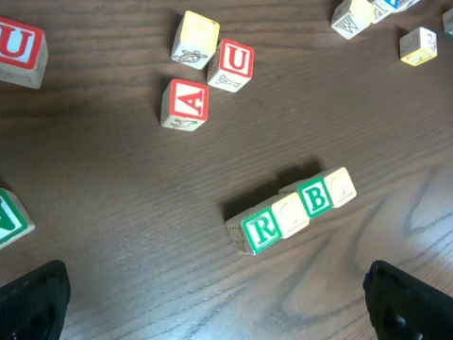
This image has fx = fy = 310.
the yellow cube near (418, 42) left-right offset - 247 mm right
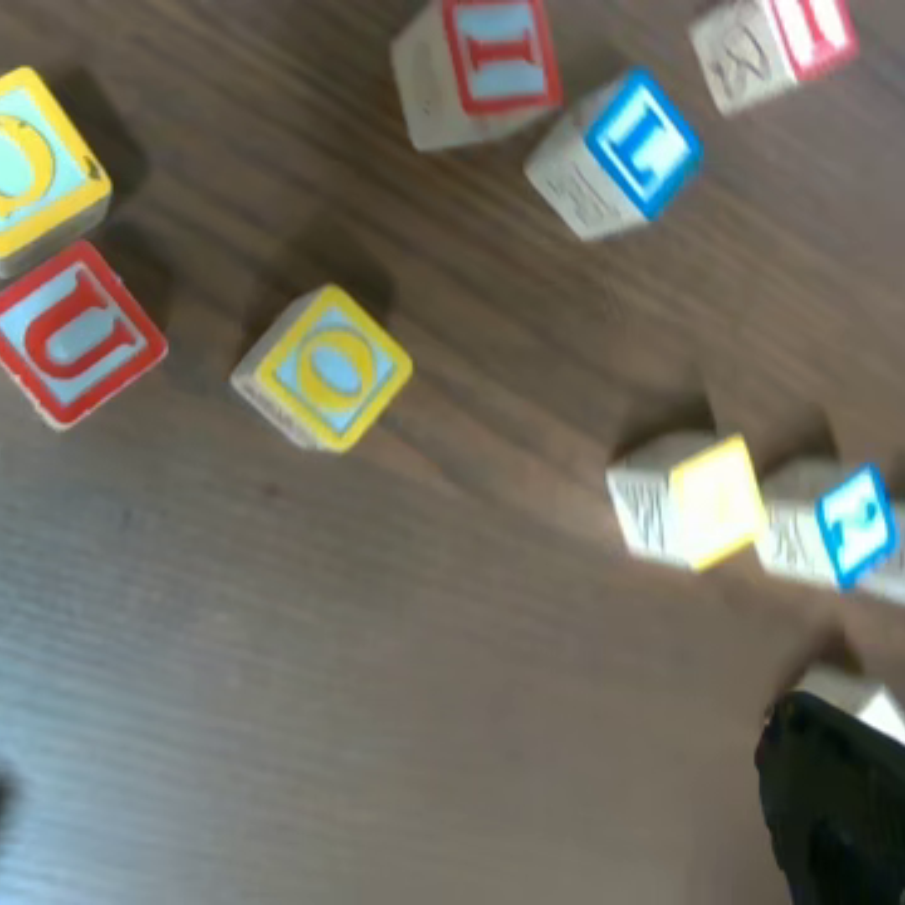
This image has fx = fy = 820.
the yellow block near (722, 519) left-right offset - 103 mm right
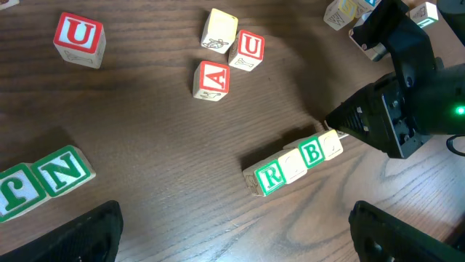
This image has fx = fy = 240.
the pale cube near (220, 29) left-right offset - 14 mm left
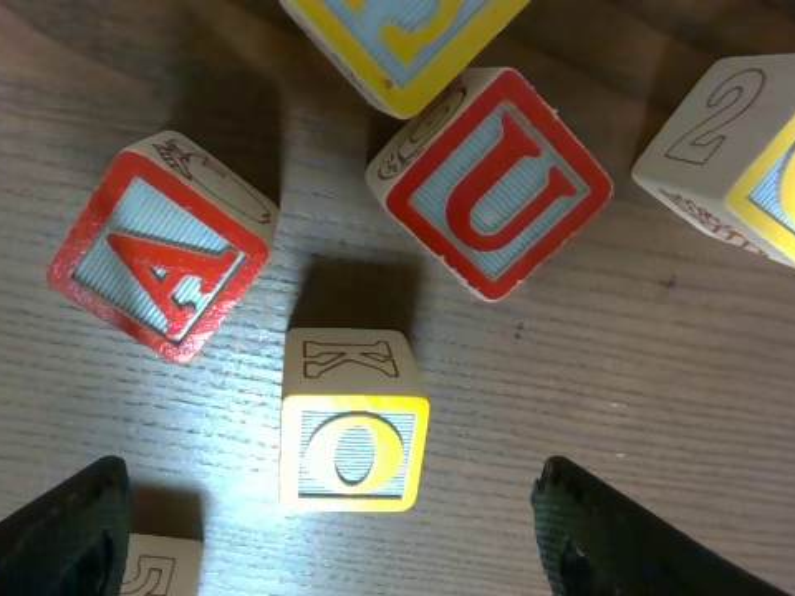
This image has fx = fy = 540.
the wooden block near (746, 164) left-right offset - 73 mm right
